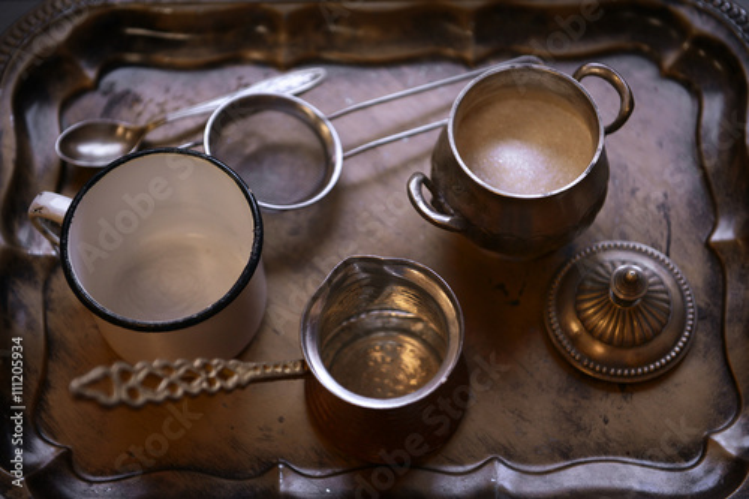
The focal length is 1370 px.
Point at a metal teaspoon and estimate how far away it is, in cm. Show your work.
Position in the image: (128, 137)
Edges: (59, 155), (322, 71)
Apparent span = √((322 - 59)² + (155 - 71)²) = 276 px
Physical span ≈ 12.6 cm
Depth = focal length × physical span / apparent span = 1370 × 12.6 / 276 = 62.5 cm
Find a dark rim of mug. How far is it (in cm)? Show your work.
Position in the image: (185, 319)
Edges: (68, 280), (261, 221)
Apparent span = √((261 - 68)² + (280 - 221)²) = 202 px
Physical span ≈ 8.0 cm
Depth = focal length × physical span / apparent span = 1370 × 8.0 / 202 = 54.3 cm
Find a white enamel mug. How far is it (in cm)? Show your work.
Position in the image: (164, 253)
Edges: (41, 194), (256, 328)
Apparent span = √((256 - 41)² + (328 - 194)²) = 253 px
Physical span ≈ 10.9 cm
Depth = focal length × physical span / apparent span = 1370 × 10.9 / 253 = 59.0 cm
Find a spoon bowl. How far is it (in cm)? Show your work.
Position in the image: (98, 141)
Edges: (56, 149), (146, 132)
Apparent span = √((146 - 56)² + (149 - 132)²) = 92 px
Physical span ≈ 4.2 cm
Depth = focal length × physical span / apparent span = 1370 × 4.2 / 92 = 62.5 cm
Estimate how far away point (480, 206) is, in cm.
57.0
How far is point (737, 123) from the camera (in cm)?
62.6
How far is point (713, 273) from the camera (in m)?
0.605
